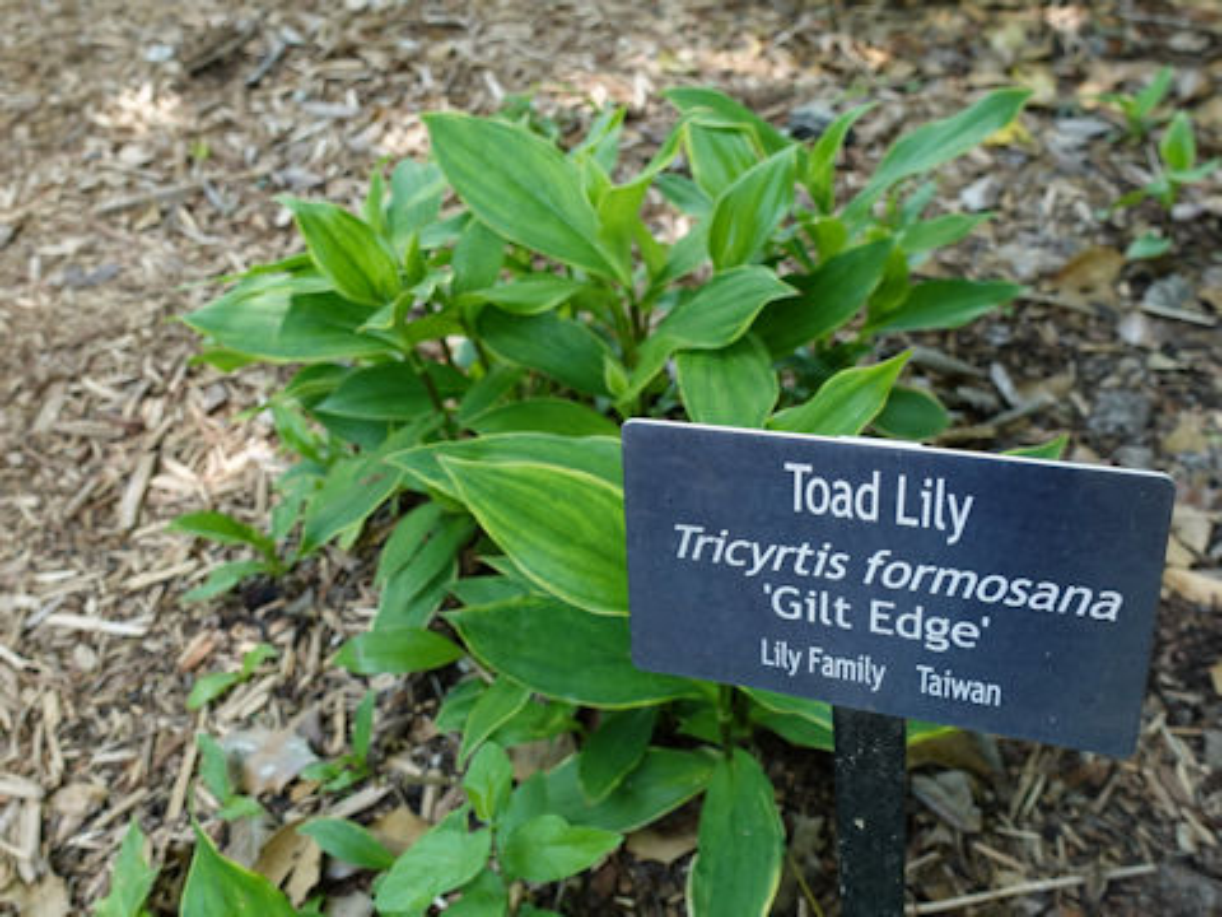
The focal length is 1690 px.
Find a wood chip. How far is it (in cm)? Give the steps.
Position in the image: (98, 625)
Edges: (47, 617), (146, 630)
Apparent size = √((146 - 47)² + (630 - 617)²) = 100 px
Physical size ≈ 3.8 cm
Distance from the camera = focal length · physical size / apparent size = 1690 · 3.8 / 100 = 64.2 cm
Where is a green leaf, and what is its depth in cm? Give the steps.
Position in the image: (563, 653)
Edges: (446, 615), (688, 694)
Apparent size = √((688 - 446)² + (694 - 615)²) = 255 px
Physical size ≈ 7.7 cm
Distance from the camera = focal length · physical size / apparent size = 1690 · 7.7 / 255 = 51.0 cm
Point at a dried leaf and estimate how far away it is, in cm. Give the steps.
Position in the image: (268, 757)
Edges: (222, 745), (316, 757)
Apparent size = √((316 - 222)² + (757 - 745)²) = 95 px
Physical size ≈ 3.3 cm
Distance from the camera = focal length · physical size / apparent size = 1690 · 3.3 / 95 = 58.7 cm
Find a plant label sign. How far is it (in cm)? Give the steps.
Position in the image: (899, 579)
Edges: (630, 533), (1149, 620)
Apparent size = √((1149 - 630)² + (620 - 533)²) = 526 px
Physical size ≈ 13.2 cm
Distance from the camera = focal length · physical size / apparent size = 1690 · 13.2 / 526 = 42.4 cm
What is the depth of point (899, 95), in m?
0.849
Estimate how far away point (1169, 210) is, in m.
0.751
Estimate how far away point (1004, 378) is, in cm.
68.8
